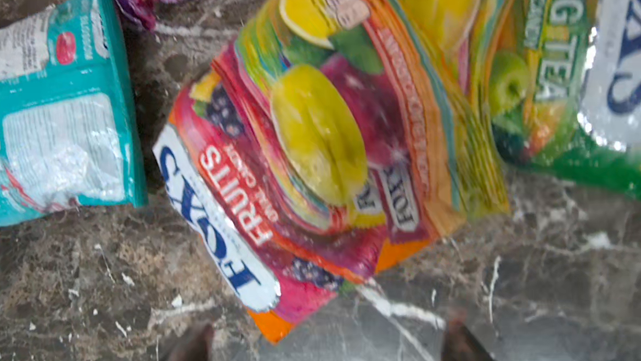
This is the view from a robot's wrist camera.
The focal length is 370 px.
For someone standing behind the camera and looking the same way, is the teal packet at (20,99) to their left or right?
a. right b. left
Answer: b. left
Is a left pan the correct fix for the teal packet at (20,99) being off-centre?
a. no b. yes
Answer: b. yes
